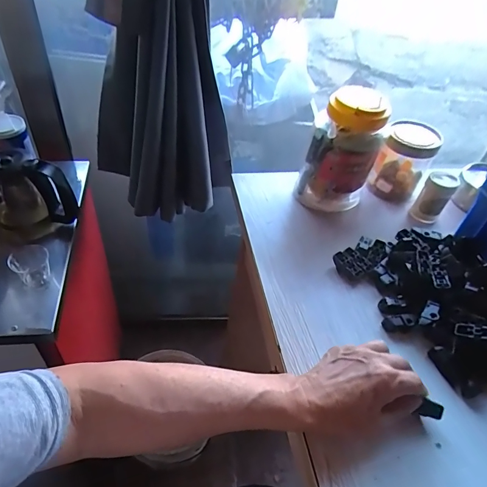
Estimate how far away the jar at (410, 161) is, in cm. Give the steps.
Edges: (420, 122), (388, 201)
Real span ≈ 14.8 cm
Span in the image = √((420 − 388)² + (201 − 122)²) = 85 px
Focal length ≈ 380 px
Depth = focal length × real span ÷ span in the image = 380 × 14.8 ÷ 85 = 66.2 cm
